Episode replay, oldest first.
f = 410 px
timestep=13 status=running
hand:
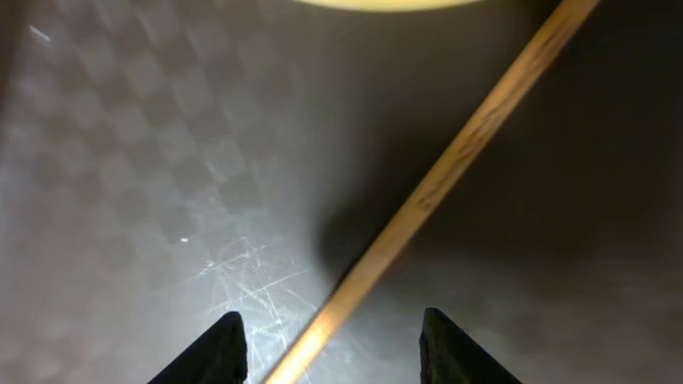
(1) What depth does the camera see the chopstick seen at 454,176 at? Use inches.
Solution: Along the camera's viewing axis, the chopstick seen at 454,176 is 4.7 inches out.
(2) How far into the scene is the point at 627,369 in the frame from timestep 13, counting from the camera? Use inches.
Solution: From where the picture was taken, the point at 627,369 in the frame from timestep 13 is about 4.6 inches away.
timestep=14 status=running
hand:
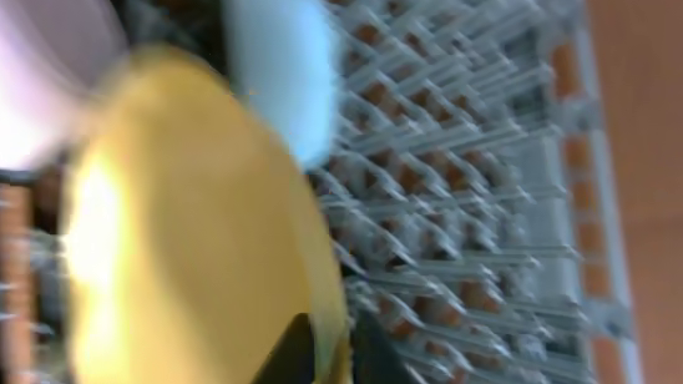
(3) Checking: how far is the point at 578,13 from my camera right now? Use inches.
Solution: The distance between the lens and the point at 578,13 is 15.0 inches.
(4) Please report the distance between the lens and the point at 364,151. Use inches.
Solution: The point at 364,151 appears at a camera distance of 13.6 inches.
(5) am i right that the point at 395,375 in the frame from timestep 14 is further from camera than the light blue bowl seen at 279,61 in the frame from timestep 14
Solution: No.
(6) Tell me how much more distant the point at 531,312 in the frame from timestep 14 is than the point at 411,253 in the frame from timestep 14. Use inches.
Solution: Taking the point at 411,253 in the frame from timestep 14 as the reference, the point at 531,312 in the frame from timestep 14 is farther away by 2.1 inches.
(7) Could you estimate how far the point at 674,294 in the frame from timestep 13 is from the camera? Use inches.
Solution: From the lens, the point at 674,294 in the frame from timestep 13 is about 4.5 inches away.
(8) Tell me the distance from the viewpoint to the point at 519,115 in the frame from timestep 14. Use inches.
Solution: The camera sees the point at 519,115 in the frame from timestep 14 at a depth of 16.7 inches.
